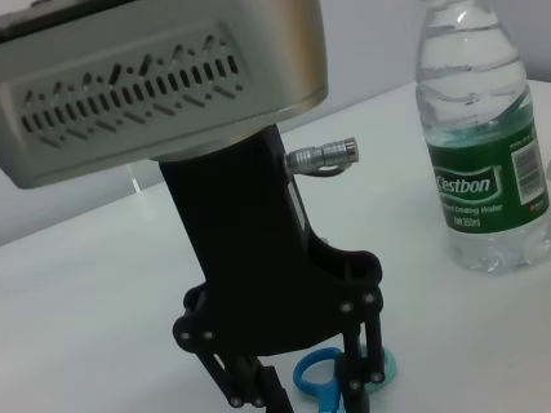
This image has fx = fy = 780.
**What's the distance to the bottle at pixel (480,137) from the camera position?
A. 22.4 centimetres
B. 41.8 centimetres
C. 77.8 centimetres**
B

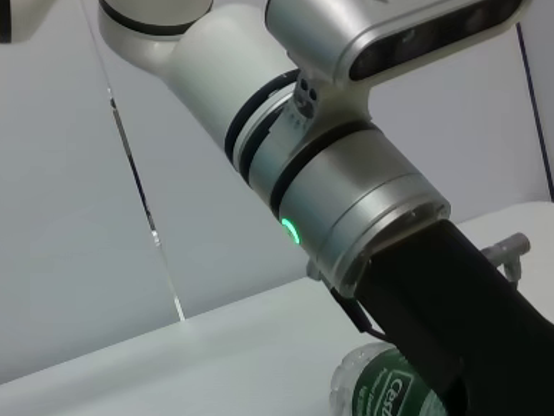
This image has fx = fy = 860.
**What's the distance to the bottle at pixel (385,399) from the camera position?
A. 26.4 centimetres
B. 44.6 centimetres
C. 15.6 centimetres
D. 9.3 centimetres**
B

